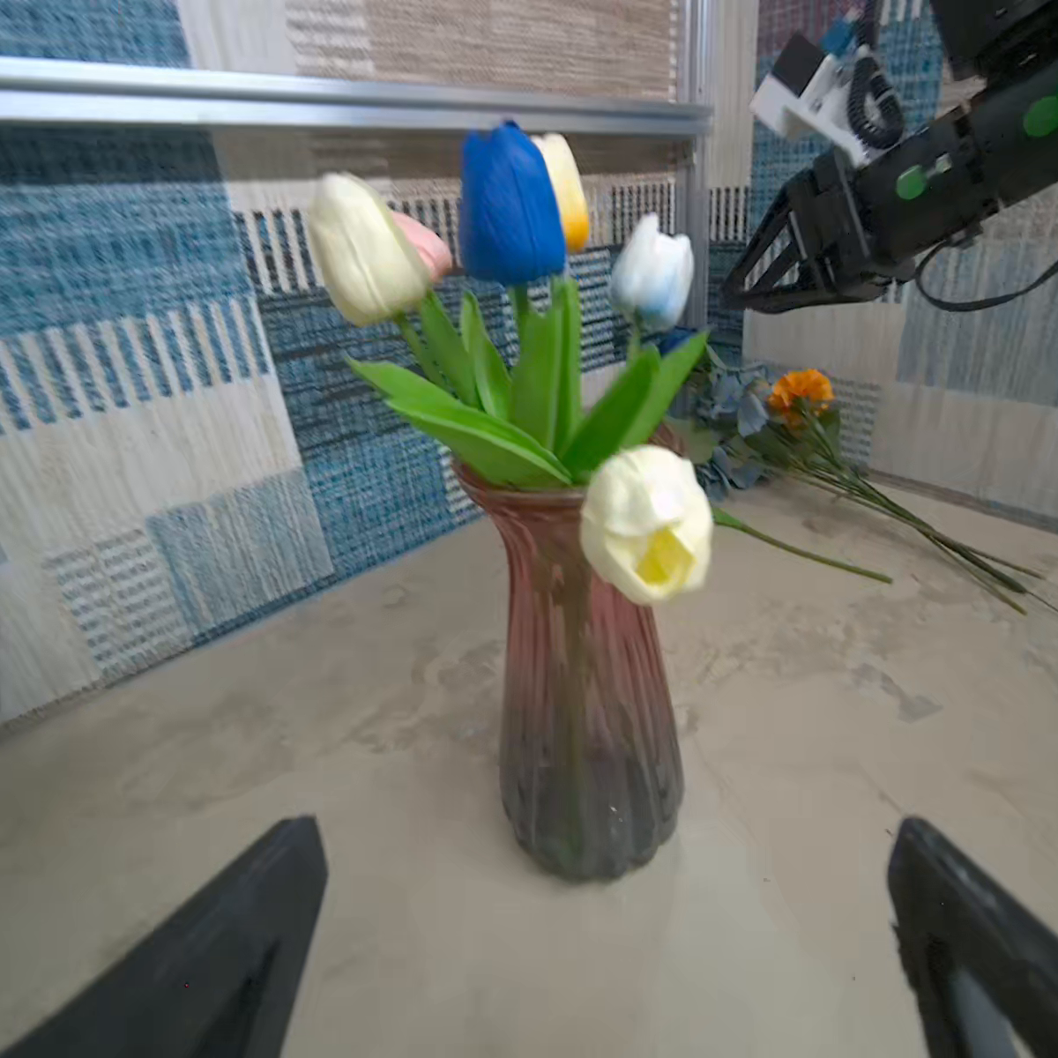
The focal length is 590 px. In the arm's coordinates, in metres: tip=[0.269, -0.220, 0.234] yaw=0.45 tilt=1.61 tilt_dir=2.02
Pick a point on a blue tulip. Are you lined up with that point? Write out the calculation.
Blue tulip: at (512, 218)
Where the gripper would land if it went straight down: below the image
Offset right in the image ≈ -0.018 m
Offset up in the image ≈ 0.131 m
Image right, in the arm's axes = (cos(yaw), sin(yaw)) = (cos(0.45), sin(0.45)) = (0.900, 0.435)
Image up, in the arm's axes = (-sin(yaw), cos(yaw)) = (-0.435, 0.900)
Move = offset right · image right + offset up · image up = -0.018 · (0.900, 0.435) + 0.131 · (-0.435, 0.900) = (-0.073, 0.110) m
Goal = tip + move = (0.269, -0.220) + (-0.073, 0.110) = (0.196, -0.110) m
Distance to move = √((-0.073)² + 0.110²) = 0.132 m
Lined up (within 0.02 m)? 0.132 ≥ 0.02, so no
